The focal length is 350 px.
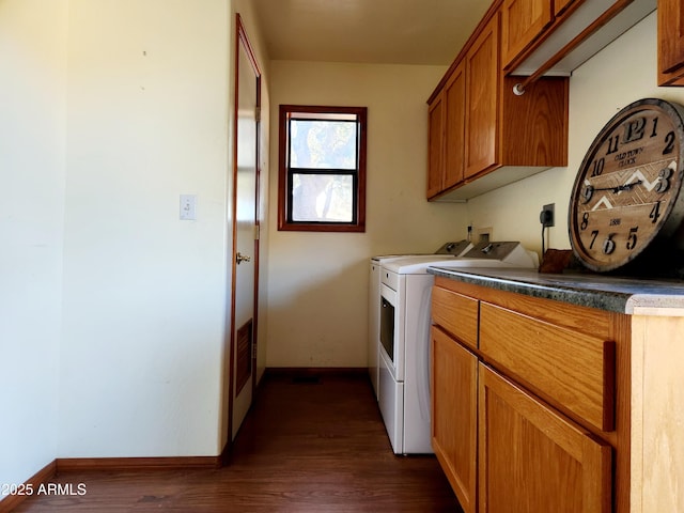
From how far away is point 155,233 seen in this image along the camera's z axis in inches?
59.9

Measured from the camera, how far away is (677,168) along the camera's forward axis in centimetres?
96

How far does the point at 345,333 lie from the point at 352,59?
2.20 meters

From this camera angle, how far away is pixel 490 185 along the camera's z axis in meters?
2.12

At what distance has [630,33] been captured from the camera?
1.23m

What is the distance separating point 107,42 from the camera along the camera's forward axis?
1.51 metres

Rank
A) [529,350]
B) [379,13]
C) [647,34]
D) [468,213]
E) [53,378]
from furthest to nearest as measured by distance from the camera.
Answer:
[468,213], [379,13], [53,378], [647,34], [529,350]

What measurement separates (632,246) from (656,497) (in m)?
0.74

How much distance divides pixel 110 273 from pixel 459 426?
154 centimetres

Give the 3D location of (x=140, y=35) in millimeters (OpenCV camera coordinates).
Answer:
(-887, -971, 1520)

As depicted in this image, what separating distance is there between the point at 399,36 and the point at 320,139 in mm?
927

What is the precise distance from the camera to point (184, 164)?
1530 mm

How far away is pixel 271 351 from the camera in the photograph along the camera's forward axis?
9.15 feet

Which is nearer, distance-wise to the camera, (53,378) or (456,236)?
(53,378)

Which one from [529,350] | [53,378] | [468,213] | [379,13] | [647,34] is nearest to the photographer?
[529,350]

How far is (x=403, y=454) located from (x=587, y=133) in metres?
1.64

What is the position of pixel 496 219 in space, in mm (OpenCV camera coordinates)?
(999, -239, 2234)

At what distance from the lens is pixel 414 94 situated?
9.23 feet

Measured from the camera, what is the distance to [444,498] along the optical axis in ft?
4.54

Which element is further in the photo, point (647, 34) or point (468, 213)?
point (468, 213)

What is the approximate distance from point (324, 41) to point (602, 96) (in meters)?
1.87

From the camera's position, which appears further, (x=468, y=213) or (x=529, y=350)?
(x=468, y=213)

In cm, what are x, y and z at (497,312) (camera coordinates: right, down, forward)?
(43, 16, 96)
